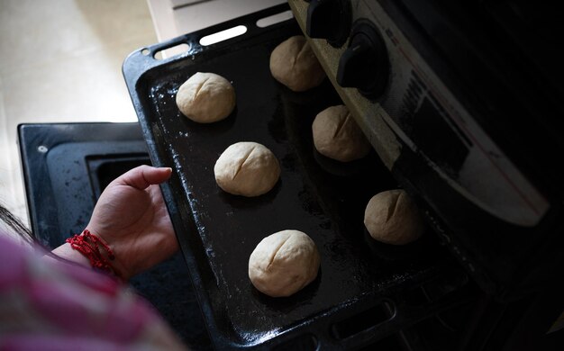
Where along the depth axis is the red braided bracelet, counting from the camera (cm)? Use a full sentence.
From where the picture was taken, the red braided bracelet is about 88.8 cm away.
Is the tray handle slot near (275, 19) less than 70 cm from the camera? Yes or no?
no
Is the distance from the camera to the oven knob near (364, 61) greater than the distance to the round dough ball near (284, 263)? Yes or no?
no
